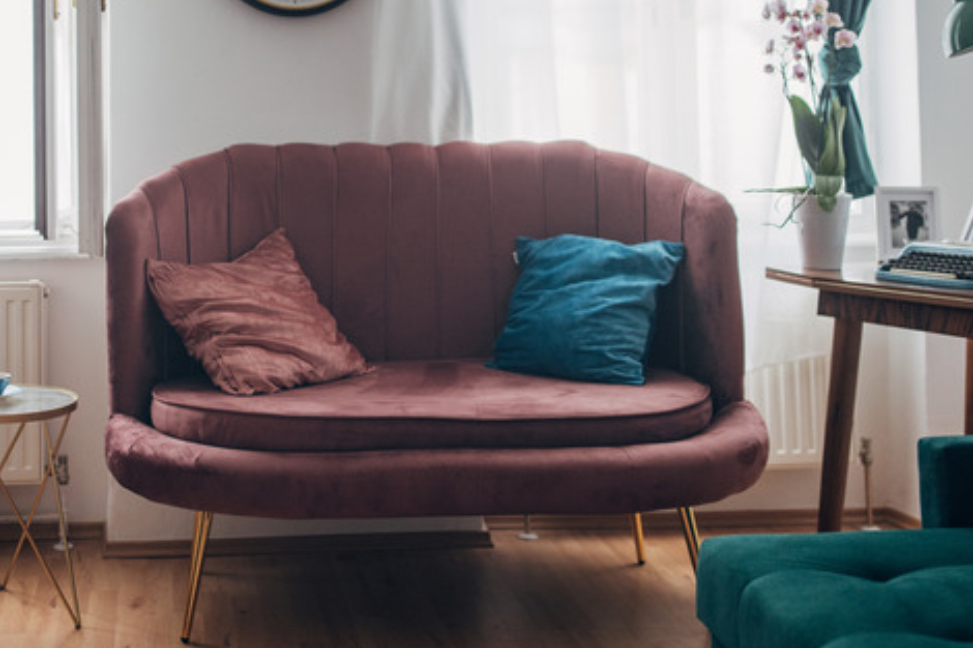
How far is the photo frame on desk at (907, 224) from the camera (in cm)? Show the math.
Edge pixels: (880, 186), (880, 262)
Real size ≈ 19.2 cm
Size in pixels = 262 − 186 = 76 px
Focal length ≈ 1160 px
Distance = focal length × real size / size in pixels = 1160 × 19.2 / 76 = 293.1 cm
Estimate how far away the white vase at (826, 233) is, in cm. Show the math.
Edge pixels: (817, 196), (817, 272)
Real size ≈ 19.0 cm
Size in pixels = 272 − 196 = 76 px
Distance = focal length × real size / size in pixels = 1160 × 19.0 / 76 = 290.0 cm
